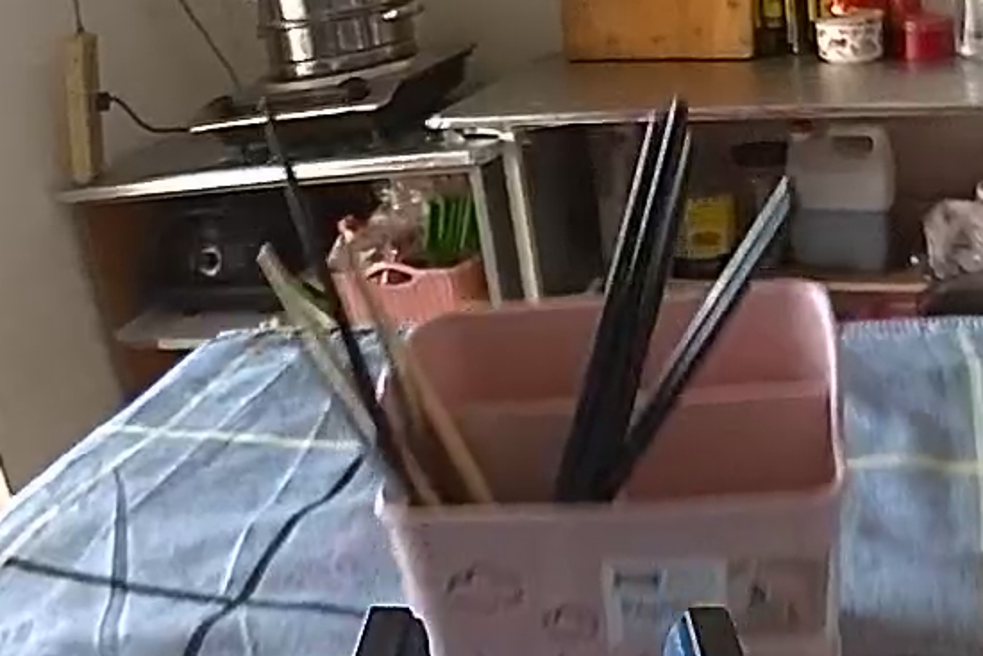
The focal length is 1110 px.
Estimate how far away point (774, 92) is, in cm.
134.7
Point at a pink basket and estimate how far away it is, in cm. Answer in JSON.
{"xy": [549, 606], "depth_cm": 34.7}
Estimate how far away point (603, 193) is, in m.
1.678
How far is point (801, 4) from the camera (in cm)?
157.4
